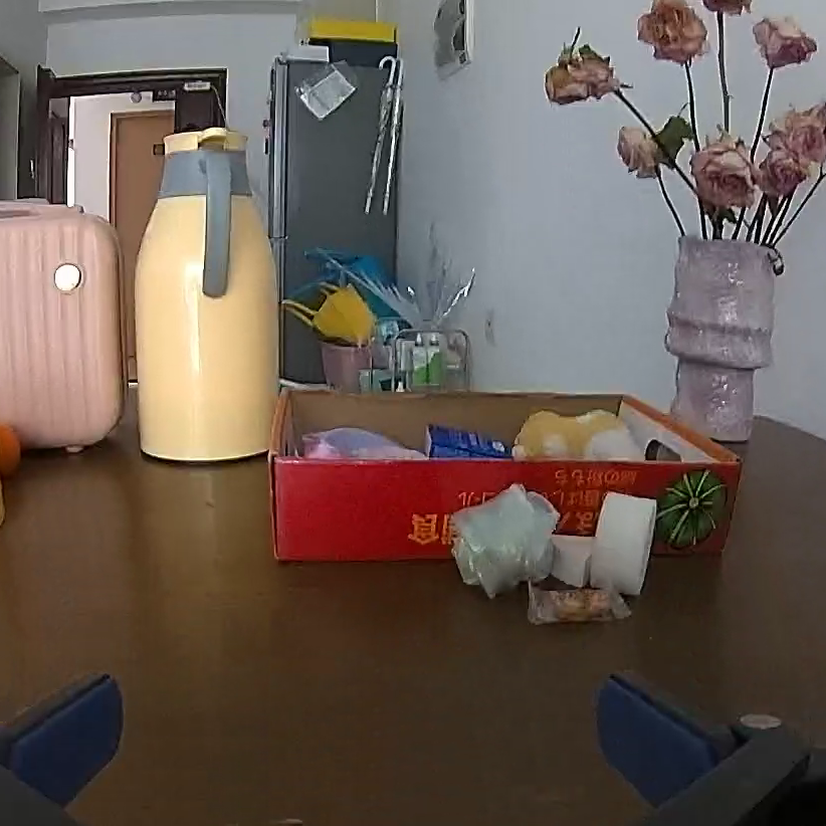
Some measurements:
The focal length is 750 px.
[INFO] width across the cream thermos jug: 5.2 inches
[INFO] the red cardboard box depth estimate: 18.6 inches
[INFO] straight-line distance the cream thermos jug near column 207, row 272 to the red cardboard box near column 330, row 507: 10.8 inches
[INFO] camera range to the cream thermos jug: 24.5 inches
